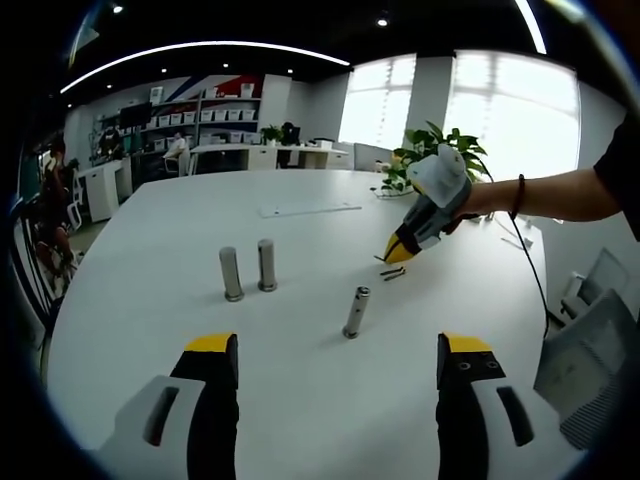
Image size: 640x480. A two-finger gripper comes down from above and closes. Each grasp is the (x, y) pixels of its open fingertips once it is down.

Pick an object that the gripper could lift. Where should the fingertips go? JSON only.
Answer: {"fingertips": [[326, 312], [384, 313]]}

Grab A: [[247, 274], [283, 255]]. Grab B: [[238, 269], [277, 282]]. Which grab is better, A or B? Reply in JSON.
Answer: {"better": "A", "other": "slips"}

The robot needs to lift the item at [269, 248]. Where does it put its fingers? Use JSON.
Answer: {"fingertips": [[250, 265], [282, 264]]}

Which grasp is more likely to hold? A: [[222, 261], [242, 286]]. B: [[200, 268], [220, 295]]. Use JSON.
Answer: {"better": "A", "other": "misses"}

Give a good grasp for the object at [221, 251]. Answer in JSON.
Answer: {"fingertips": [[213, 265], [250, 281]]}

